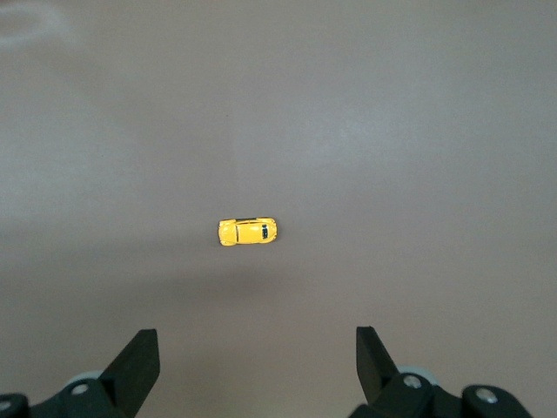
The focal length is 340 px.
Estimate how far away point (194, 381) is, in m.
0.669
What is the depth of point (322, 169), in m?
0.614
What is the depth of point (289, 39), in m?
0.591
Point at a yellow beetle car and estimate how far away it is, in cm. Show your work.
Pixel: (252, 230)
Opposite edges: (218, 233), (276, 229)
Size in the image = √((276 − 218)² + (233 − 229)²) = 58 px
Physical size ≈ 10.2 cm
Distance from the camera = focal length × physical size / size in the image = 340 × 10.2 / 58 = 59.8 cm
